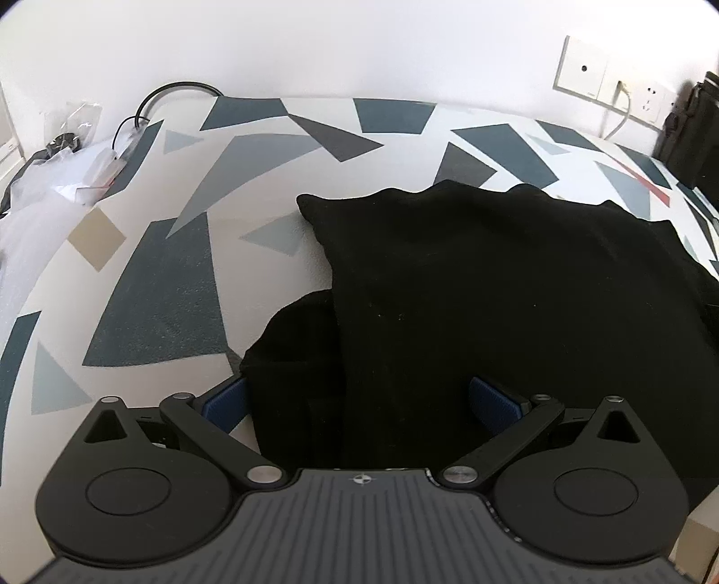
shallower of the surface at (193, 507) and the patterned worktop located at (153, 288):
the surface at (193, 507)
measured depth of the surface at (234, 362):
15.9 centimeters
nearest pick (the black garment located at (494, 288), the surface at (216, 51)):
the black garment located at (494, 288)
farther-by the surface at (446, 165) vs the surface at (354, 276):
10.7 centimeters
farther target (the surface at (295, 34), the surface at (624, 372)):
the surface at (295, 34)
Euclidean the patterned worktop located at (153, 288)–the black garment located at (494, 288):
21.0 centimeters
